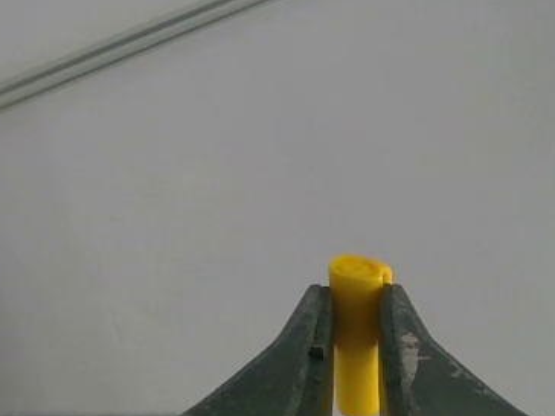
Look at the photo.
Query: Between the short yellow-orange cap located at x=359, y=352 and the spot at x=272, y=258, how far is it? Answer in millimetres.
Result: My estimate is 739 millimetres.
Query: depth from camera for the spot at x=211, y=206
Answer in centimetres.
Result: Looks like 90.9 centimetres.
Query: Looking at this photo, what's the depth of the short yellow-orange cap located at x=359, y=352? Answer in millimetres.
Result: Around 143 millimetres.
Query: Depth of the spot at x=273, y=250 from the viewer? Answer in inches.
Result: Around 34.7 inches.
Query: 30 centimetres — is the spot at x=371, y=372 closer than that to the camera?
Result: Yep.
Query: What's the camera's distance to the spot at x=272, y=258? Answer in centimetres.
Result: Estimated at 88.1 centimetres.
